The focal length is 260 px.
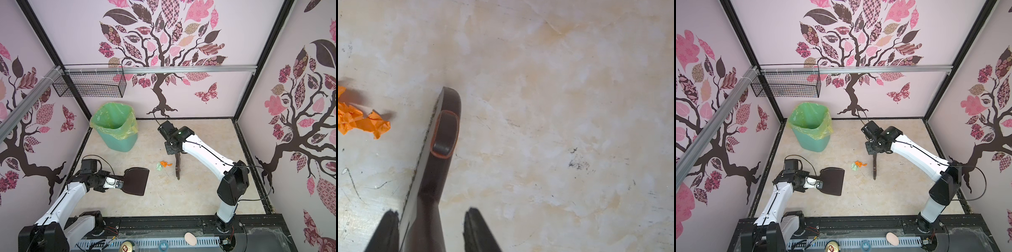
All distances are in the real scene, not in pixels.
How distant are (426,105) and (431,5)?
105mm

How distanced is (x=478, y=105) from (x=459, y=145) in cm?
4.7

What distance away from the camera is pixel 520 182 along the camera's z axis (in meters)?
0.330

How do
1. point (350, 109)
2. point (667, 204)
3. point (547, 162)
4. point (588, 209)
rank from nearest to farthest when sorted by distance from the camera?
point (350, 109) < point (547, 162) < point (588, 209) < point (667, 204)

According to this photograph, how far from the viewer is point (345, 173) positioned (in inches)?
9.78

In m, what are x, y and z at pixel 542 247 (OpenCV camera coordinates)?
(0.034, 0.129, 0.352)

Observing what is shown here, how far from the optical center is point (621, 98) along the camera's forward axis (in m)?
0.367

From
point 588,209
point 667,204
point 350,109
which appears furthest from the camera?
point 667,204

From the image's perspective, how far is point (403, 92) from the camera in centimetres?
26.0

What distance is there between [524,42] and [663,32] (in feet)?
0.612

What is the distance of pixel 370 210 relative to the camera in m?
0.265

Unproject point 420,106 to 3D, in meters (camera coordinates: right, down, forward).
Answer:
(-0.094, -0.019, 0.270)

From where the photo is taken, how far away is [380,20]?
23.9cm

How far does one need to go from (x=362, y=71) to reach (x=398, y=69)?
1.54 inches

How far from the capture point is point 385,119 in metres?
0.256

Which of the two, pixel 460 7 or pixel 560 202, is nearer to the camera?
pixel 460 7

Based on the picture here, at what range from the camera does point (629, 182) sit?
387mm

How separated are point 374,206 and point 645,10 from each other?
15.45 inches

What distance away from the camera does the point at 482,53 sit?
11.39 inches

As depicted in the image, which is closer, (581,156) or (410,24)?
(410,24)

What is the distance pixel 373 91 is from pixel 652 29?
0.349 m

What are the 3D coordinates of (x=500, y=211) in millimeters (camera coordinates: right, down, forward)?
(-11, 89, 325)

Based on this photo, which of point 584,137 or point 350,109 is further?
point 584,137
